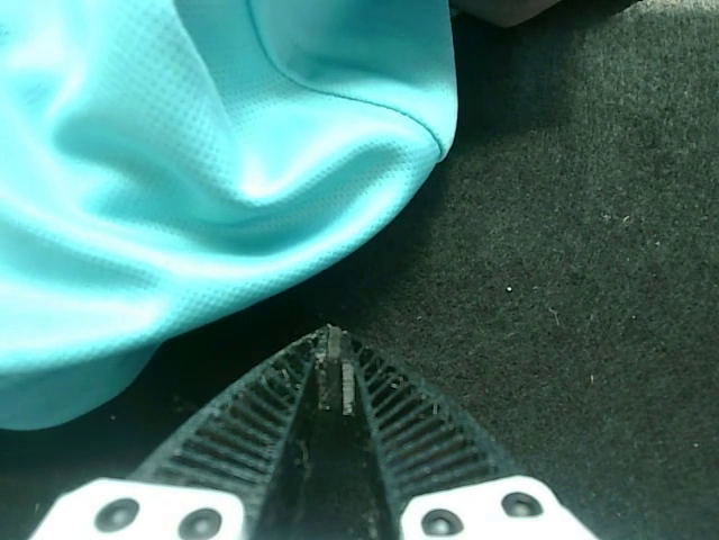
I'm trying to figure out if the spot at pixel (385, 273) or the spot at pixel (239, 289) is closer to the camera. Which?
spot at pixel (239, 289)
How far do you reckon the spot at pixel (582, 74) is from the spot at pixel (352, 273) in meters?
0.096
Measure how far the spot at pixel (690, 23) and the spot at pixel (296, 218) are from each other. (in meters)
0.147
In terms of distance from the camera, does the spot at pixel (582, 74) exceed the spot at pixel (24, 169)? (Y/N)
Y
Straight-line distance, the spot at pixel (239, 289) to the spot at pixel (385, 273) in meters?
0.056
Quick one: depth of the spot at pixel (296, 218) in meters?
0.116
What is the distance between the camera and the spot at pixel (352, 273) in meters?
0.150
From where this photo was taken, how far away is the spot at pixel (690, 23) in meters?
0.164
